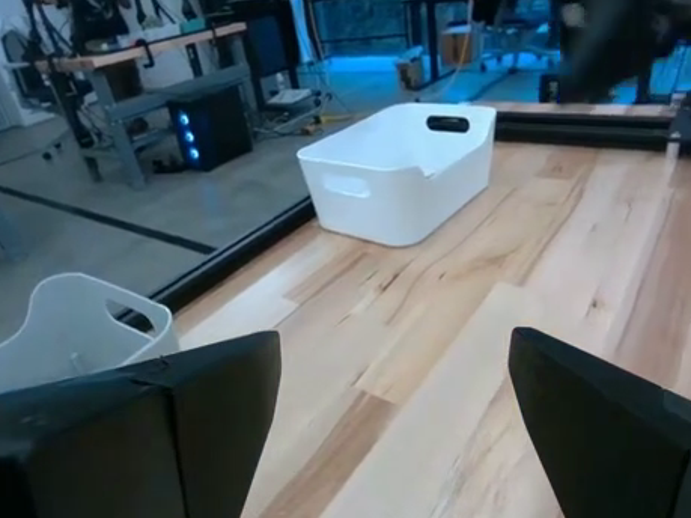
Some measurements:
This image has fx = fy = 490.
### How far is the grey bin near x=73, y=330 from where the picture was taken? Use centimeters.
It's roughly 34.0 cm from the lens.

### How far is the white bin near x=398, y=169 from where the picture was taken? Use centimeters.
It's roughly 41.8 cm from the lens.

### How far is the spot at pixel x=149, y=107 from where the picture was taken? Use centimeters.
It's roughly 311.3 cm from the lens.

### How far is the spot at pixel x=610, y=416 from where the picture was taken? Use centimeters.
It's roughly 7.1 cm from the lens.

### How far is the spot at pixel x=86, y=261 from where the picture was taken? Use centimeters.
It's roughly 238.4 cm from the lens.

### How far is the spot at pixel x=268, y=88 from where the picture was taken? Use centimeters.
It's roughly 416.5 cm from the lens.

